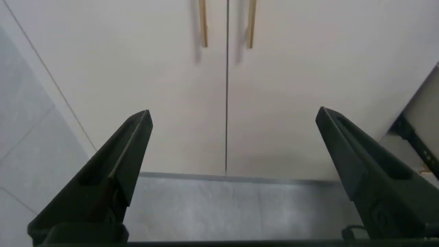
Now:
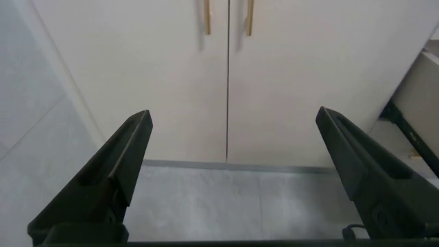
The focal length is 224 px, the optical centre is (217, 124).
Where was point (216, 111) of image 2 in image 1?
[214, 125]
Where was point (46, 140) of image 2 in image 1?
[31, 158]
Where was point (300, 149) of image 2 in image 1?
[304, 162]
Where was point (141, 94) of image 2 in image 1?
[134, 107]
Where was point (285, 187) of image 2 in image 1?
[287, 200]
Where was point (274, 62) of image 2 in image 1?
[277, 74]
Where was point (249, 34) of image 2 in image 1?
[250, 45]
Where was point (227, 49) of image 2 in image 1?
[226, 61]
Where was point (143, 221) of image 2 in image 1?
[138, 236]
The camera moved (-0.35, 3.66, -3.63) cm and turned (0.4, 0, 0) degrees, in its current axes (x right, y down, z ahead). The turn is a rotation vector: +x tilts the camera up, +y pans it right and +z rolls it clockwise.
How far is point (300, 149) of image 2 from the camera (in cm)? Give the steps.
Match in image 1: (304, 162)
Lens distortion: small
Corrected for the turn = (304, 162) rotated by (-0.4, 0, 0) degrees = (304, 164)
Parallax in y = 164 - 149 = 15 px
Pixels from centre = 164 - 124 = 40 px
Depth = (focal length × move down - pixels from centre × move ahead) / parallax = (224 × 3.66 - 40 × (-3.63)) / 15 = (819.84 - (-145.2)) / 15 = 965.04 / 15 = 64.3 cm
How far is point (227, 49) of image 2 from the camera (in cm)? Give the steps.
Match in image 1: (226, 61)
Lens distortion: small
Corrected for the turn = (226, 61) rotated by (-0.4, 0, 0) degrees = (226, 63)
Parallax in y = 63 - 49 = 14 px
Pixels from centre = 63 - 124 = -61 px
Depth = (focal length × move down - pixels from centre × move ahead) / parallax = (224 × 3.66 - (-61) × (-3.63)) / 14 = (819.84 - 221.43) / 14 = 598.41 / 14 = 42.7 cm
